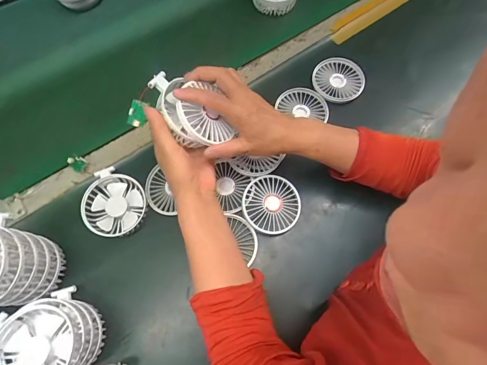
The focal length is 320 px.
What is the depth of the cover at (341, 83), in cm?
58.3
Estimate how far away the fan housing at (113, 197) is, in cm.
48.0
